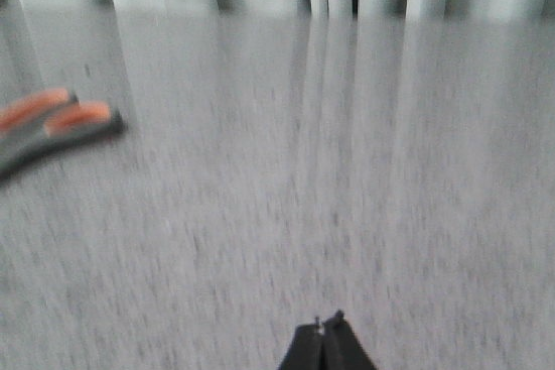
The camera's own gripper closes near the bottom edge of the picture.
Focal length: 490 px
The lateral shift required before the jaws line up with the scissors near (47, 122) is 0.179 m to the left.
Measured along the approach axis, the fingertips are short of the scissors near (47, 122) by 0.231 m.
